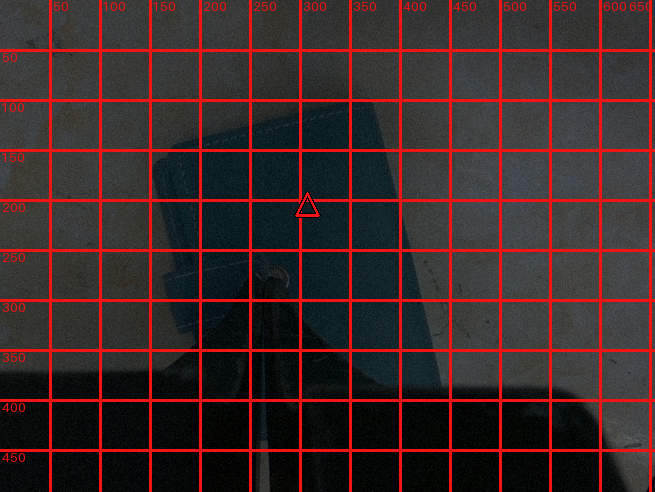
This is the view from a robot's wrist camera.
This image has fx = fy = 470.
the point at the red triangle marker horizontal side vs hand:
right
